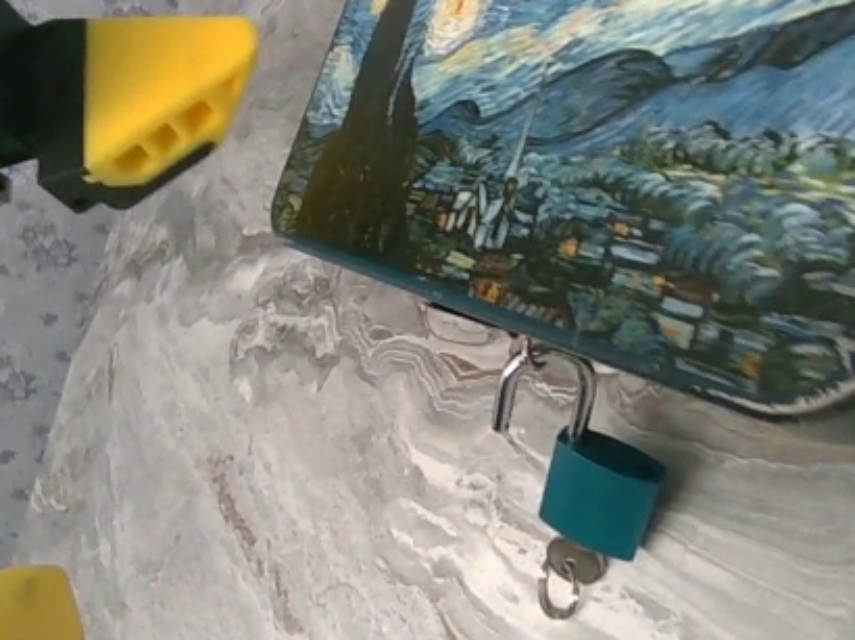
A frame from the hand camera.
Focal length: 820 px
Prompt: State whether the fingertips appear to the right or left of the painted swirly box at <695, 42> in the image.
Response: left

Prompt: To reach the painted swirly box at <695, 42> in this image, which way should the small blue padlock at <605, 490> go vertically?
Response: up

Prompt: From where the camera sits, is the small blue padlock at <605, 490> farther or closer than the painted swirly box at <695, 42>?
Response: farther

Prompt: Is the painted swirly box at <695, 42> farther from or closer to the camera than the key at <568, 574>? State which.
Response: closer

